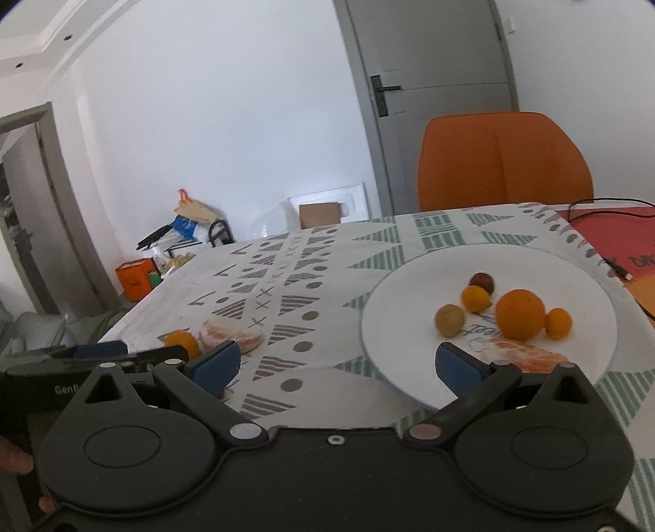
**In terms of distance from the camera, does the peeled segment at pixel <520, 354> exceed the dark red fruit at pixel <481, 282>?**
No.

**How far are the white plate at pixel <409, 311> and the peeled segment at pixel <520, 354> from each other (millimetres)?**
105 mm.

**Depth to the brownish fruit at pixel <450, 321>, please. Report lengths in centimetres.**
22.6 cm.

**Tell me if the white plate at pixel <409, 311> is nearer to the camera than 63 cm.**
Yes.

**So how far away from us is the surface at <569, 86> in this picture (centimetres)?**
73.6 cm.

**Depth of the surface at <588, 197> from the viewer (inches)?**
21.0 in.

